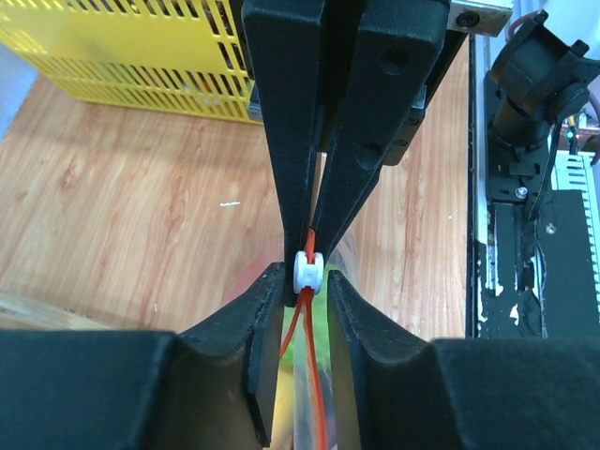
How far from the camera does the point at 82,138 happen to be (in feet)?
1.834

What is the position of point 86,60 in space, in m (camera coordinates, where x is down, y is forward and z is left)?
(-0.213, 0.458, 0.278)

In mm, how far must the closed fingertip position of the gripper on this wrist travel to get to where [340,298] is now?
44

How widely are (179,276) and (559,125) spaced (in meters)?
0.451

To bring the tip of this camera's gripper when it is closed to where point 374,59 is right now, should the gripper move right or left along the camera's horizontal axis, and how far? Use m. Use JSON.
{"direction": "right", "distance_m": 0.019}

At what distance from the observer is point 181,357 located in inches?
1.47

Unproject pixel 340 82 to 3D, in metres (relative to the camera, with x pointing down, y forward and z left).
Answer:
(-0.045, 0.114, -0.011)

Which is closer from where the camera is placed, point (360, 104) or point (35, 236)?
point (360, 104)

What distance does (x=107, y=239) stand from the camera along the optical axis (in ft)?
1.586

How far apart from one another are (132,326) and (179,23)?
337 millimetres

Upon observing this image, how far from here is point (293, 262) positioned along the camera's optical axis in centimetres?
14.8

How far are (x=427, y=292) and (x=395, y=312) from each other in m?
0.042

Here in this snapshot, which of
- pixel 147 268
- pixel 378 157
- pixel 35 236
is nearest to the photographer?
pixel 378 157

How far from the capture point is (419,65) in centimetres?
9.4

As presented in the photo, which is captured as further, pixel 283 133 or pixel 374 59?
pixel 283 133

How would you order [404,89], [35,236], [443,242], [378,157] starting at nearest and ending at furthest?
[404,89] → [378,157] → [443,242] → [35,236]

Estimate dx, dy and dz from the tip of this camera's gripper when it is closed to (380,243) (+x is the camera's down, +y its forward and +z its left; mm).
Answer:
(-1, 284, -88)

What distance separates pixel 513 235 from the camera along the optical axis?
416 mm

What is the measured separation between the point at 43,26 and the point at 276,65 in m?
0.459

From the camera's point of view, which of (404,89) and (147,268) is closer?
(404,89)

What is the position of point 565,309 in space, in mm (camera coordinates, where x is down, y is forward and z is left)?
(85, 375, -270)

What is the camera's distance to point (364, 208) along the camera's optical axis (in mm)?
453

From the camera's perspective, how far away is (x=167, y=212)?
48.8 centimetres

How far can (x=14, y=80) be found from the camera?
60.9 cm

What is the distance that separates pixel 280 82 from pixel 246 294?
6.3 cm

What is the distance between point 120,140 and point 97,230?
0.146m

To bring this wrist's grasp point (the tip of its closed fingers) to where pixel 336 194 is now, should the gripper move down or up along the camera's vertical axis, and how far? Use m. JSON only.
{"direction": "up", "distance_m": 0.031}
